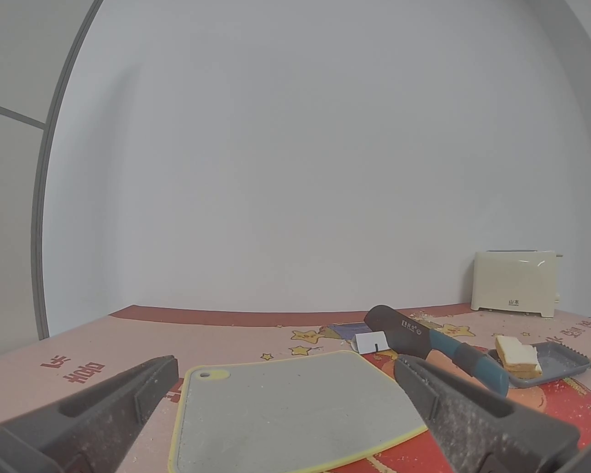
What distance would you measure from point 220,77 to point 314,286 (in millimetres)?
671

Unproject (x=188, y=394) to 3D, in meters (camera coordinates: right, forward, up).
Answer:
(-0.123, 0.229, -0.185)

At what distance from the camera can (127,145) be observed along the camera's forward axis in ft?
1.978

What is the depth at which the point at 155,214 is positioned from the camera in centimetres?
60.0

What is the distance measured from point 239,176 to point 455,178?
64.0 centimetres

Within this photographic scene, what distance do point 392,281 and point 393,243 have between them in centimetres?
10.2

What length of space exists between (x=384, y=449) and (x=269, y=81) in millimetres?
811

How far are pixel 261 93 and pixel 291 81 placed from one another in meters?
0.094

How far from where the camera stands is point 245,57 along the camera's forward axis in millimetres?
630

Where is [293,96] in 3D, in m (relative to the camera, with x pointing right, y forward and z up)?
(-0.002, 0.630, 0.403)

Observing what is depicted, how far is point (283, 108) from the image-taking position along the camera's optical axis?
62.8 cm

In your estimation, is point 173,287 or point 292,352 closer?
point 292,352

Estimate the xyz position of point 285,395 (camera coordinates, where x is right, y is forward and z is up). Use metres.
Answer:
(-0.010, 0.244, -0.185)

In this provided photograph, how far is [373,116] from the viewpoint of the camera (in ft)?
2.096

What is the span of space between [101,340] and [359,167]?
0.717m

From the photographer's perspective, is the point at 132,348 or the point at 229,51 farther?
the point at 229,51

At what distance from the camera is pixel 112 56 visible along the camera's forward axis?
2.006 feet

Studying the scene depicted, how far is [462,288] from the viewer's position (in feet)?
2.069

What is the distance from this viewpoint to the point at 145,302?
1.928 feet

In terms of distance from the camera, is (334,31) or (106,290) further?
(334,31)

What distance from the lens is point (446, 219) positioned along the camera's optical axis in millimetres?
637

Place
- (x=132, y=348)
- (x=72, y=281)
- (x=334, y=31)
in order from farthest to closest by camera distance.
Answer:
(x=334, y=31)
(x=72, y=281)
(x=132, y=348)

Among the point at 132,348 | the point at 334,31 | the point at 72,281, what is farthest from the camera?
the point at 334,31
